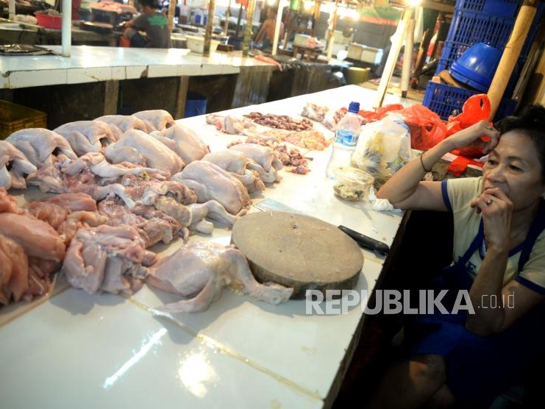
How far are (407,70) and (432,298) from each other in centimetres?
594

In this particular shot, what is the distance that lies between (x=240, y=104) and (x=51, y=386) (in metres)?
8.31

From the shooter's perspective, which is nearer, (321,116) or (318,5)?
(321,116)

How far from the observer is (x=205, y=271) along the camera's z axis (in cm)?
148

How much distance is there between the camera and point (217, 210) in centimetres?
206

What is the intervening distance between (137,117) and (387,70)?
421cm

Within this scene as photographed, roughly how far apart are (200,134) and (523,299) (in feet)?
8.71

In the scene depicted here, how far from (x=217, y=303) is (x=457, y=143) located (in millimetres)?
1955

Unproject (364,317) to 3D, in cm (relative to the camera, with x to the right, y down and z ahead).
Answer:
(42, 51, 175)

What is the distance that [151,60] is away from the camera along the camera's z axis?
20.6ft

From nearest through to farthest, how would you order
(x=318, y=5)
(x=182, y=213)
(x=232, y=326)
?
1. (x=232, y=326)
2. (x=182, y=213)
3. (x=318, y=5)

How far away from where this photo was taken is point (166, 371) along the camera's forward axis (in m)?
1.18

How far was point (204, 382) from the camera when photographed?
1.17m

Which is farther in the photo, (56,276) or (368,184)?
(368,184)

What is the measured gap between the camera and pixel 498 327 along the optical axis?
1921 millimetres

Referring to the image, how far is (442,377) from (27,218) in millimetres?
2105

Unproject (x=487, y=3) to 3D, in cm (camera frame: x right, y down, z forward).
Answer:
(277, -259, 499)

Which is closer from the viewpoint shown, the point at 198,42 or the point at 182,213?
the point at 182,213

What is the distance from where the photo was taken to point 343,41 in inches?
955

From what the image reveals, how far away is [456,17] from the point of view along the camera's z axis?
17.1 feet

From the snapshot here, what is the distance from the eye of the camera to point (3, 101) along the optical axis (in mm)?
4293

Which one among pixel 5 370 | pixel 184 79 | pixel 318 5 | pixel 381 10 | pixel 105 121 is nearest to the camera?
pixel 5 370

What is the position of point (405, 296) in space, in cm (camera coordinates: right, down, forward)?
(96, 66, 278)
